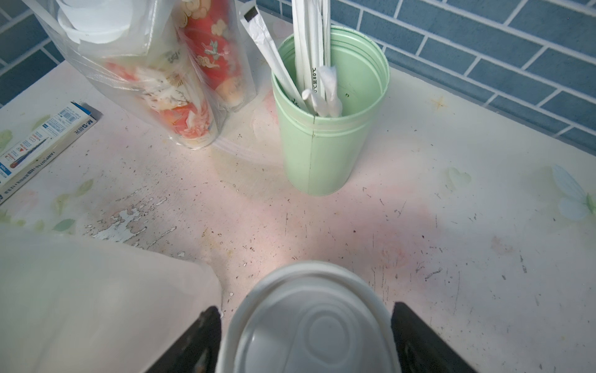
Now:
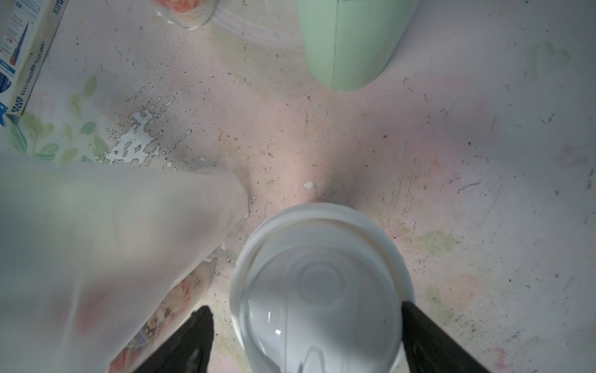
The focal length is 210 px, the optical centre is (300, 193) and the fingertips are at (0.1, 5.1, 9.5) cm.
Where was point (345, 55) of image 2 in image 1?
[318, 169]
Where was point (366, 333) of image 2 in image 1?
out of view
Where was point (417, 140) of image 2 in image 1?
[381, 234]
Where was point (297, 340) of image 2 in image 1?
out of view
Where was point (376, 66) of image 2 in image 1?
[341, 178]
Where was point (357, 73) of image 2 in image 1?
[327, 183]
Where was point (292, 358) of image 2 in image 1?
out of view
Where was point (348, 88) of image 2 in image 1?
[321, 193]
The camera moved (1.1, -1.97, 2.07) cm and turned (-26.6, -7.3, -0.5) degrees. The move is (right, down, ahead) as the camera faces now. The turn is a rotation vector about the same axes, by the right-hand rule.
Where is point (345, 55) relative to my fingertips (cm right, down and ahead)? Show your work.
In image 1: (318, 169)
Lens distortion: small
With the camera's turn undone = (318, 169) rotated by (26.6, 7.3, 0.5) degrees = (353, 54)
Parallax in x = 353 - 345 = 8 px, too small to triangulate
Depth ≈ 17.9 cm
Right of the camera ≈ 3.8 cm
Down from the camera ≈ -11.0 cm
Offset = (right, down, depth) - fingertips = (3.8, -11.0, 17.9) - (0.1, 5.1, 9.5) = (3.7, -16.1, 8.4) cm
Is that point where the fingertips would close? no
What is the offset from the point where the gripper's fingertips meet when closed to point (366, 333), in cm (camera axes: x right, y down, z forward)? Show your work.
In image 1: out of view, so can't triangulate
Depth ≈ 8.5 cm
Right of the camera ≈ 2.7 cm
Down from the camera ≈ 5.3 cm
Offset = (right, down, depth) - fingertips = (2.7, 5.3, 8.5) - (0.1, 5.1, 9.5) = (2.6, 0.2, -1.0) cm
Is that point where the fingertips would close? maybe
